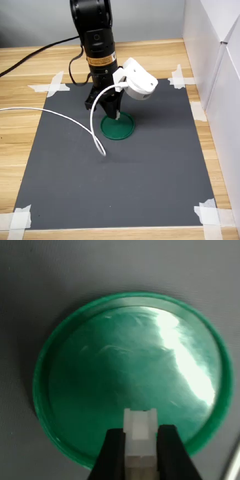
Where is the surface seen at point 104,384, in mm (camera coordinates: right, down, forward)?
(-7, 11, 147)

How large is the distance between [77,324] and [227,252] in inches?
2.58

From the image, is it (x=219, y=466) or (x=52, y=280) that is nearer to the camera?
(x=52, y=280)

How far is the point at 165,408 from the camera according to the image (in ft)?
0.495

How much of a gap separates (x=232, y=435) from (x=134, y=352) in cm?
6.4

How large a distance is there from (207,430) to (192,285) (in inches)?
2.60

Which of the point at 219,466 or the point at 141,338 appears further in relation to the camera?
the point at 219,466

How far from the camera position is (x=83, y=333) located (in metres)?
0.139

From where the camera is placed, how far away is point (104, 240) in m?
0.128

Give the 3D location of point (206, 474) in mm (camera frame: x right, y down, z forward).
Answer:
(43, 57, 167)

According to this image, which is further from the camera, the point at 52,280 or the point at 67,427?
the point at 67,427

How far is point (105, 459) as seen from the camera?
0.303 feet

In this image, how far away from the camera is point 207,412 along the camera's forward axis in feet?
0.500

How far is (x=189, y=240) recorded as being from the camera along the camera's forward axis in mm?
129

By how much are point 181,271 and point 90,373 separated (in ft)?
0.185

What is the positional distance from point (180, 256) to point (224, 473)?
0.107 meters

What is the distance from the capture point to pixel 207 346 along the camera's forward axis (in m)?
0.142

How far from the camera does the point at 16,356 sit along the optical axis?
14.3 cm

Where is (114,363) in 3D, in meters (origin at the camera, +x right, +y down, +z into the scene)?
(-0.002, 0.002, 0.144)

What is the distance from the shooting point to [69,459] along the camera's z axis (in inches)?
6.37

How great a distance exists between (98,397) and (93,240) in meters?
0.065
